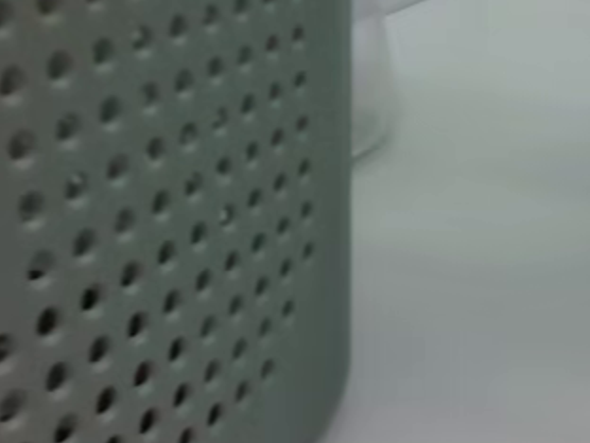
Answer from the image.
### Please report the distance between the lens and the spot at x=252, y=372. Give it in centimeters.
Looks like 25.1 cm.

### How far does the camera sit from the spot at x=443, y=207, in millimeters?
Roughly 443 mm from the viewpoint.

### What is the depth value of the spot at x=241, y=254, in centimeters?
The spot at x=241, y=254 sits about 24.0 cm away.

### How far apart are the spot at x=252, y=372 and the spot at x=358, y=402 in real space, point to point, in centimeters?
Around 7.3 cm.

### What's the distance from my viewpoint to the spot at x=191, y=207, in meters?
0.222 m or so.

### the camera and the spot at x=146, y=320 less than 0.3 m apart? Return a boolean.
True

